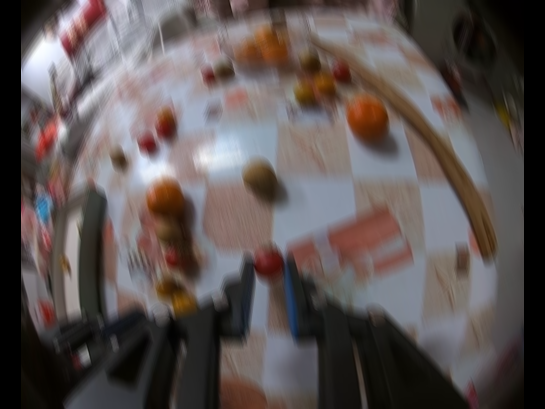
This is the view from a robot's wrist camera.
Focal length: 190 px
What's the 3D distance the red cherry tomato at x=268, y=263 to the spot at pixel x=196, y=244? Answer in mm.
~82 millimeters.
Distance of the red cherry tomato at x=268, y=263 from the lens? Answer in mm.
~115 millimeters.
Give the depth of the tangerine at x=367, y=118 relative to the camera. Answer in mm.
~128 millimeters.
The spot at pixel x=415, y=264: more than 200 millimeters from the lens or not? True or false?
False.
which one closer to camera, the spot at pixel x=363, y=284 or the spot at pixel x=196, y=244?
The spot at pixel x=363, y=284.
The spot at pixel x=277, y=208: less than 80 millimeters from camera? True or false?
False.
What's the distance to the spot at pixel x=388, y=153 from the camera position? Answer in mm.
~145 millimeters.
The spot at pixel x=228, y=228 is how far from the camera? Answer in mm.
~161 millimeters.
